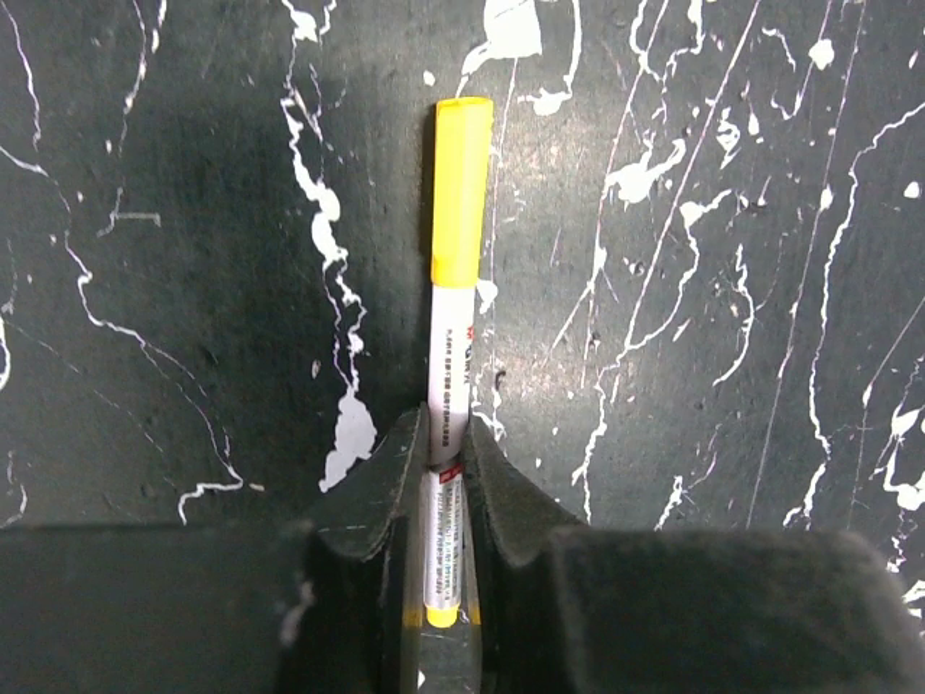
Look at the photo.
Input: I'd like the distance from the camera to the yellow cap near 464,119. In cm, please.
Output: 11.2 cm.
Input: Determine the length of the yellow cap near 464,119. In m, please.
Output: 0.039 m.
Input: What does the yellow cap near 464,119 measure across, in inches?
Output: 0.4 in.
